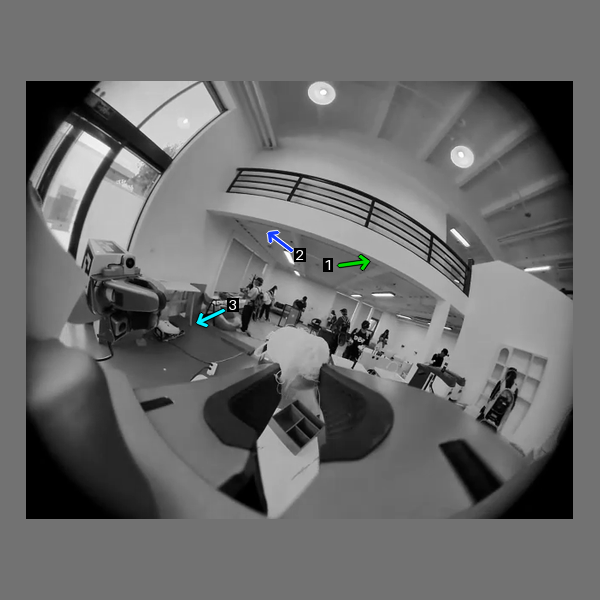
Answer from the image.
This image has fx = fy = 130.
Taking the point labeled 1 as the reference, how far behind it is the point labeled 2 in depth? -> It's 2.0 ft farther away.
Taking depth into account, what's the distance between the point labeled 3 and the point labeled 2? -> Roughly 9.8 ft in a straight line.
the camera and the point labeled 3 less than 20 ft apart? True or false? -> True
